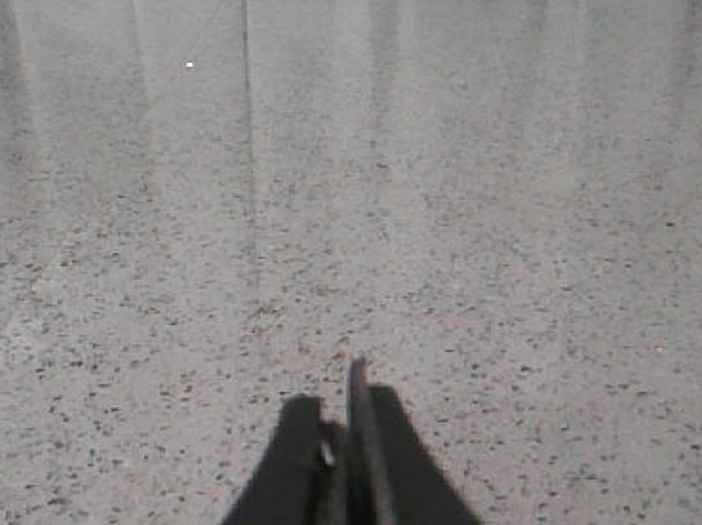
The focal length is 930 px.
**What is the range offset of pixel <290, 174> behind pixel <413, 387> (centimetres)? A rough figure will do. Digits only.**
14

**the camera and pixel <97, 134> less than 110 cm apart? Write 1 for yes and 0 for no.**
1

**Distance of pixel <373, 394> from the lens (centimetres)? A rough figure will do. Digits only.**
11

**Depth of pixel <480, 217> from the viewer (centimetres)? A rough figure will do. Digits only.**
38

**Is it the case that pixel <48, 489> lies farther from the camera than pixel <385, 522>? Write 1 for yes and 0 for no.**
1

